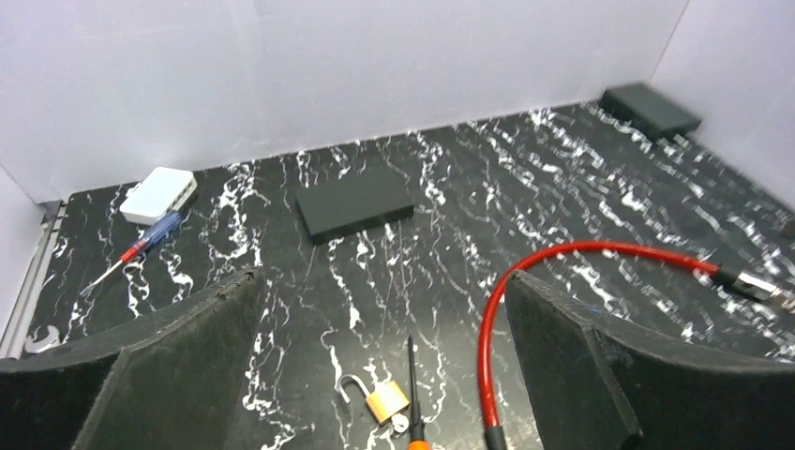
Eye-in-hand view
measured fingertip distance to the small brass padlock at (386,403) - 317 millimetres
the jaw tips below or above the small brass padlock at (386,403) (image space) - above
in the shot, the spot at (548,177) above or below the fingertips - above
